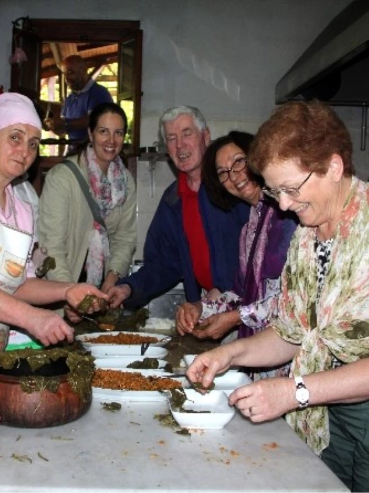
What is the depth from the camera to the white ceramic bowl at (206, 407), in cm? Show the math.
Opposite edges: (169, 409), (234, 409)
True size parallel to the image plane ≈ 17.4 cm
Size in the image = 234 − 169 = 65 px
Focal length ≈ 630 px
Depth = focal length × true size / size in the image = 630 × 17.4 / 65 = 168.6 cm
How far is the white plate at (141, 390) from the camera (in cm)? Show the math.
Opposite edges: (92, 385), (186, 385)
True size parallel to the image plane ≈ 28.6 cm
Size in the image = 186 − 92 = 94 px
Depth = focal length × true size / size in the image = 630 × 28.6 / 94 = 191.7 cm
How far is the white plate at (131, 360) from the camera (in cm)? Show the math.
Opposite edges: (93, 362), (167, 362)
True size parallel to the image plane ≈ 26.7 cm
Size in the image = 167 − 93 = 74 px
Depth = focal length × true size / size in the image = 630 × 26.7 / 74 = 227.3 cm
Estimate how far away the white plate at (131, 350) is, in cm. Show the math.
Opposite edges: (86, 350), (167, 351)
True size parallel to the image plane ≈ 31.1 cm
Size in the image = √((167 − 86)² + (351 − 350)²) = 81 px
Depth = focal length × true size / size in the image = 630 × 31.1 / 81 = 241.9 cm
